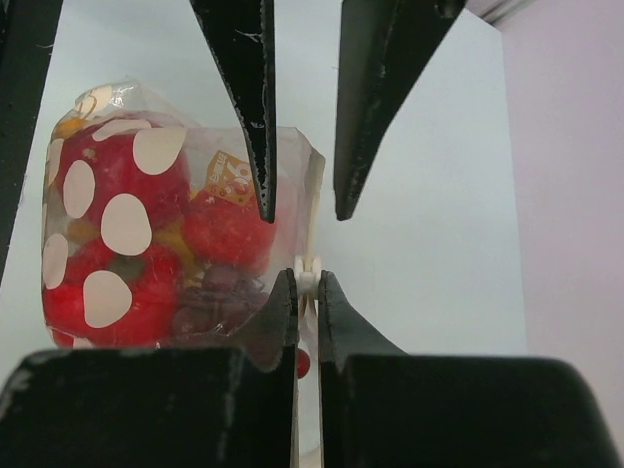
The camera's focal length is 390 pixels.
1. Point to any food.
<119, 192>
